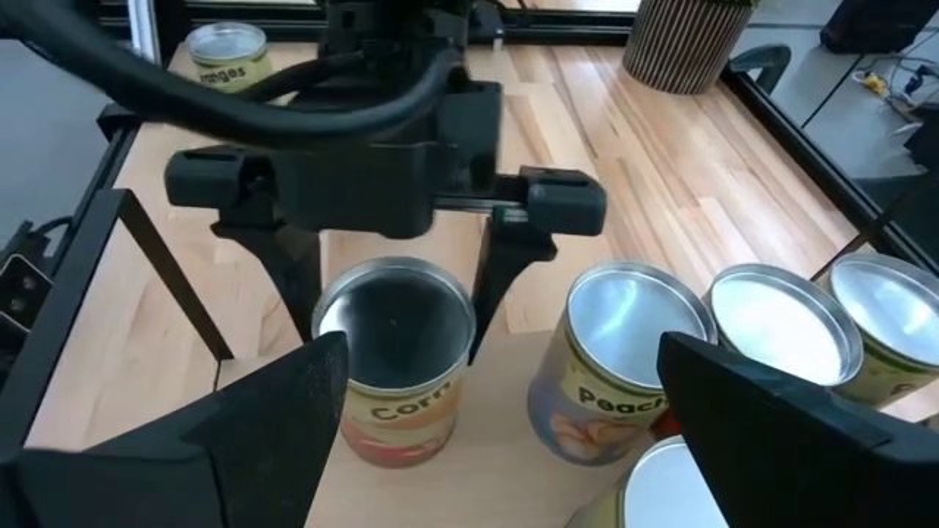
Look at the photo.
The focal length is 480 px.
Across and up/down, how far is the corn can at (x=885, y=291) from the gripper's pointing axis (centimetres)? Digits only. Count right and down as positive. 20.1, 3.9
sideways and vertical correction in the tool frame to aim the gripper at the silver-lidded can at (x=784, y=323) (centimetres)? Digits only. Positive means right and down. 13.9, 4.7
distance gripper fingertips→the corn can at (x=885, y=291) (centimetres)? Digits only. 24.0
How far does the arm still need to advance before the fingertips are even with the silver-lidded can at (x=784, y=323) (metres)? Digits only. 0.104
